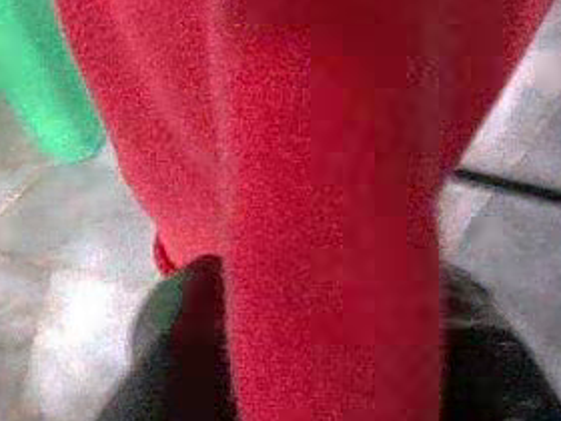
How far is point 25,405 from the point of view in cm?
72.4

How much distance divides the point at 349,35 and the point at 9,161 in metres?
0.83

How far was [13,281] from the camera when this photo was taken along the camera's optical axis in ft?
2.56

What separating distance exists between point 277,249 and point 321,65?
1.3 centimetres

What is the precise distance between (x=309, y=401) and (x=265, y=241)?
0.01 meters

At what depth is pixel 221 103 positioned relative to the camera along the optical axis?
2.37 inches

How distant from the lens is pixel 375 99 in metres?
0.06

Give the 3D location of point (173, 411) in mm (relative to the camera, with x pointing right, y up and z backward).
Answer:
(-8, -15, -60)

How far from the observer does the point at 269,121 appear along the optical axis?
5.7 centimetres

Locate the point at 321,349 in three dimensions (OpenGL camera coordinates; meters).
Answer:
(0.003, -0.009, -0.055)

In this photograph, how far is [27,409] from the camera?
0.72 meters

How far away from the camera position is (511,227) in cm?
75.8

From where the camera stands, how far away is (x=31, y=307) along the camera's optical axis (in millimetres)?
766

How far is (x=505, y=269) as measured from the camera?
0.74 meters

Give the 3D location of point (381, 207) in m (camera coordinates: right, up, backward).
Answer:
(0.007, 0.000, -0.056)
